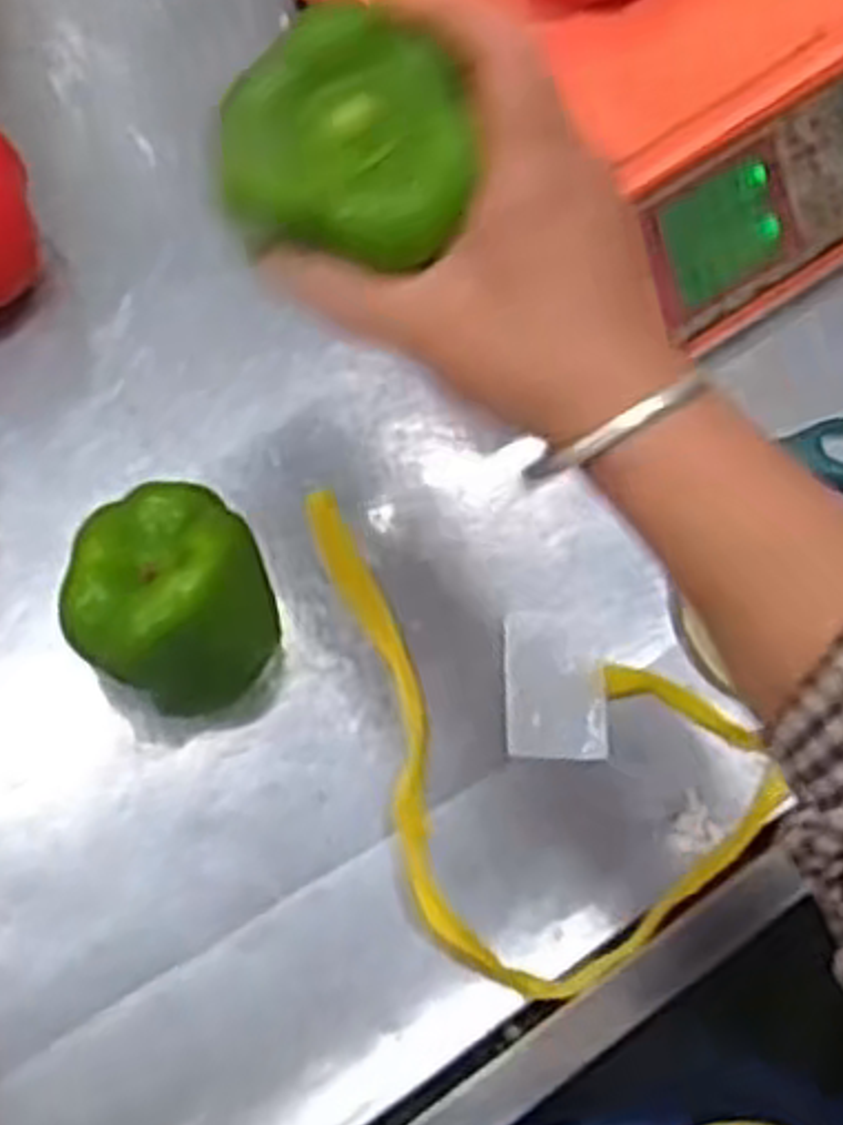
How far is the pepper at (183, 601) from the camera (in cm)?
53.9
